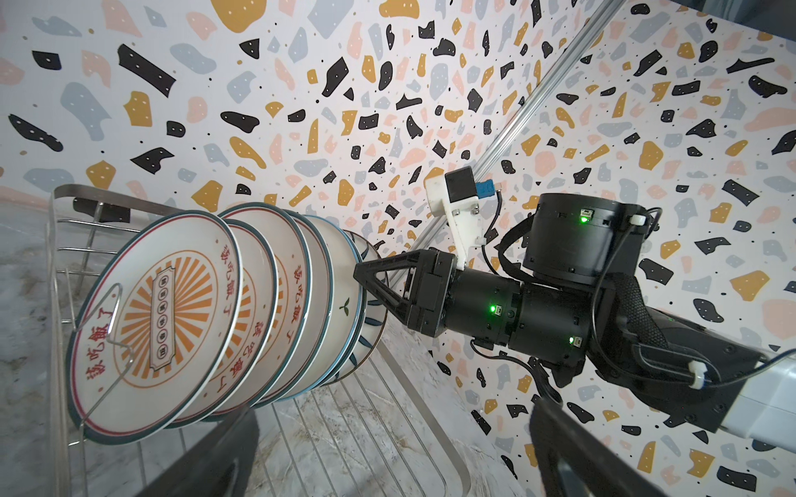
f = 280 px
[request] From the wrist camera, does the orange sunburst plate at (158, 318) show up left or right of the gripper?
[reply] Left
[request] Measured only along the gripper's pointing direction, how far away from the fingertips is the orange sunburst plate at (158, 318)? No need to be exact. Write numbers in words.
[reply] Fourteen centimetres
